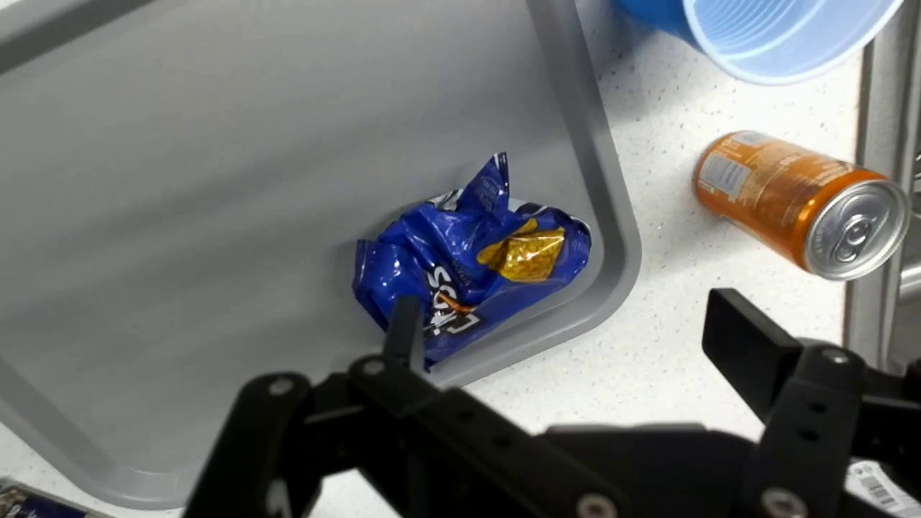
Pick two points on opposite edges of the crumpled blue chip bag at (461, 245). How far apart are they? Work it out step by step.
Real size ≈ 9.0 cm
Edges: (431, 198), (508, 319)
Size in pixels = √((508 − 431)² + (319 − 198)²) = 143 px
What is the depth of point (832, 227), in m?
0.26
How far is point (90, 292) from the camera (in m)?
0.32
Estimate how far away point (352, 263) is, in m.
0.34
